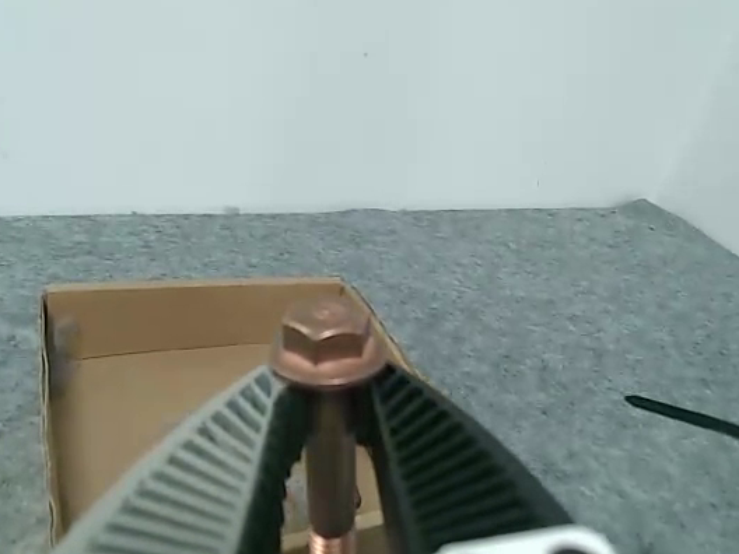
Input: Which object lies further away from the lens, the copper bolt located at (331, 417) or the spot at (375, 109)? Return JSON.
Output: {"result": "spot at (375, 109)"}
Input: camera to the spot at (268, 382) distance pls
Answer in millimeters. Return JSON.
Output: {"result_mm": 116}
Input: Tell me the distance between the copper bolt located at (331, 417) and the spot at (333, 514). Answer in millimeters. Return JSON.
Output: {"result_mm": 31}
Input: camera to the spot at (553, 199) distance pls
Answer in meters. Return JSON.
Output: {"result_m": 0.738}
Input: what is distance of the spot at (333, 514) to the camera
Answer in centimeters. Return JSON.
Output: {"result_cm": 13.6}
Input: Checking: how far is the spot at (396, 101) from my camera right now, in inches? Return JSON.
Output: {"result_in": 23.3}
